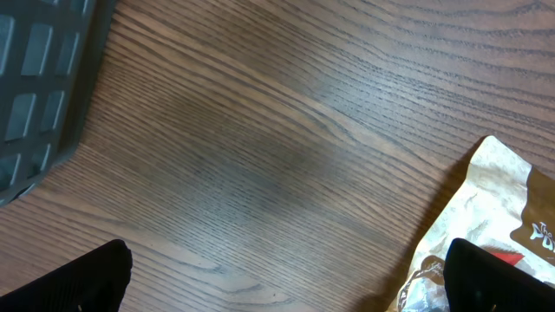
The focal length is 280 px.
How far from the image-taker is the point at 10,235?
0.25 m

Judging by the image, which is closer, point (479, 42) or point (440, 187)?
point (479, 42)

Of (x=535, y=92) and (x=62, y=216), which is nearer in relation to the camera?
(x=535, y=92)

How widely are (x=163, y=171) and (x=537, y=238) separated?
10.72 inches

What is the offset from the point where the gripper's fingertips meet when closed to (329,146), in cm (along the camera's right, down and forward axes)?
(3.9, -4.2, 11.6)

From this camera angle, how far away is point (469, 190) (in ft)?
0.64

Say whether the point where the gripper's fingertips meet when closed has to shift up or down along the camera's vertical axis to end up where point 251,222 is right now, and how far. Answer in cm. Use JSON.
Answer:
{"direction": "down", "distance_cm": 2.0}

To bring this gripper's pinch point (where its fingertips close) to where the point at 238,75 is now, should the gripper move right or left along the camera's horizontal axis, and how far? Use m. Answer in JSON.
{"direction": "left", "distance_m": 0.028}

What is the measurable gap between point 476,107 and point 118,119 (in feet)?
0.87

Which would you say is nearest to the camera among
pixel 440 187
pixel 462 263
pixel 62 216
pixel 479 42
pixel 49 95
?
pixel 462 263

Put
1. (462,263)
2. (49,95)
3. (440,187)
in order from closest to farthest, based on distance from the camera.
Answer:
(462,263)
(49,95)
(440,187)

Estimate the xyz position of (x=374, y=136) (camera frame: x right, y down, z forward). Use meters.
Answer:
(0.070, -0.015, 0.208)

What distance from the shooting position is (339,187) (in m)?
0.22

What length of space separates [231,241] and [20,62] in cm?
17.6

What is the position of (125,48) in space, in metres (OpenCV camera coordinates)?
(-0.110, -0.078, 0.200)

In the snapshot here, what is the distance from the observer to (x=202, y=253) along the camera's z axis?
0.24 meters

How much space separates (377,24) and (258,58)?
0.08 m

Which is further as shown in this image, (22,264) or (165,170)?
(22,264)

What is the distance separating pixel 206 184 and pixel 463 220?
0.19 m

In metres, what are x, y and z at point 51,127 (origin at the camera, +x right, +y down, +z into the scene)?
(-0.144, -0.018, 0.177)

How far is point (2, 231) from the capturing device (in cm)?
24.6

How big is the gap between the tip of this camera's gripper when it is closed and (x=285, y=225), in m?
0.14

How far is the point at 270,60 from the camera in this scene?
0.651 feet

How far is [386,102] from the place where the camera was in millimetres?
202

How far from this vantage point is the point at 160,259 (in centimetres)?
24.4

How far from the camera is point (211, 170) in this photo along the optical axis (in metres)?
0.22

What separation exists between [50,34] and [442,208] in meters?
0.28
